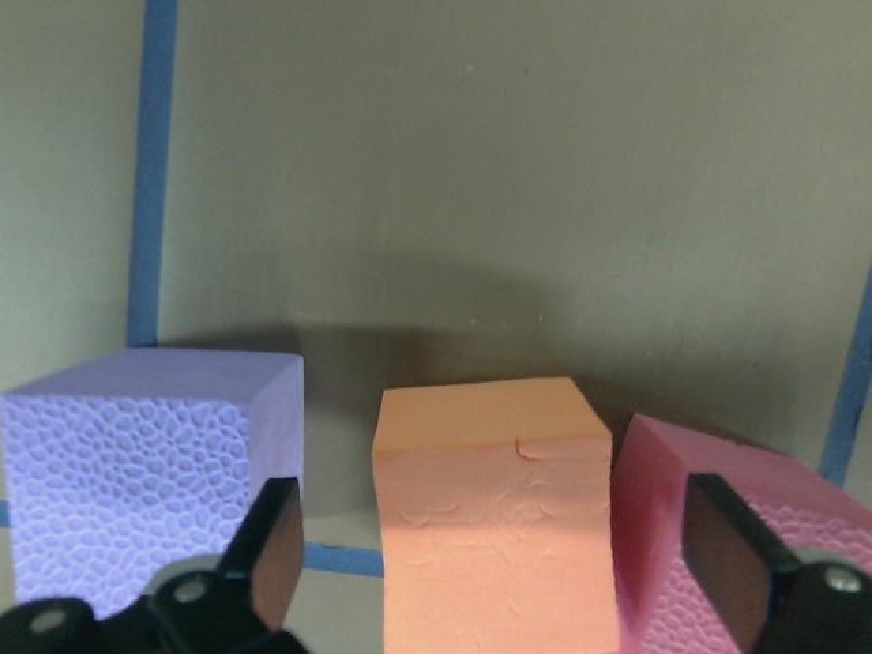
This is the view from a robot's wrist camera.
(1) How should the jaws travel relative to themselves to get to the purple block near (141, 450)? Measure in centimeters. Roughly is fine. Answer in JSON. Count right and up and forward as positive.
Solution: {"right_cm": -8, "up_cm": 1, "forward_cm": -1}
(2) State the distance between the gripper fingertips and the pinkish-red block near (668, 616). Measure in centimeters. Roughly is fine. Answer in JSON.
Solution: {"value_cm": 6}
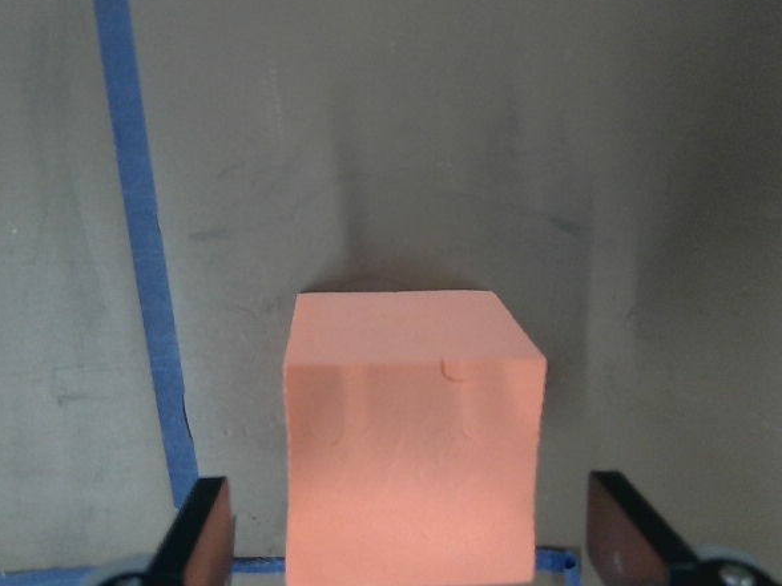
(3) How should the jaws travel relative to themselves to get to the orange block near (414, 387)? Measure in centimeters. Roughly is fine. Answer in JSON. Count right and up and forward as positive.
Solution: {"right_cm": 0, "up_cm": 3, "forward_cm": -2}
